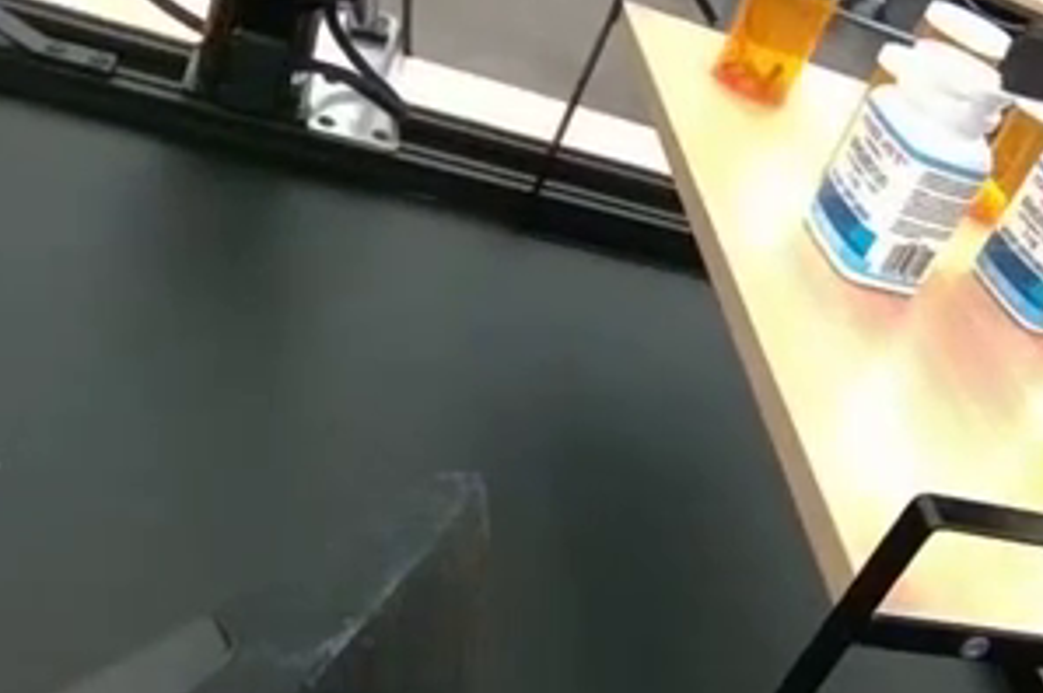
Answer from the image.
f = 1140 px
The actual length of the bottle at [908, 169] is close to 3.5 inches.
In reality, the bottle at [908, 169] is 2.0 inches wide.
The distance from the camera to the bottle at [908, 169] is 15.4 inches.
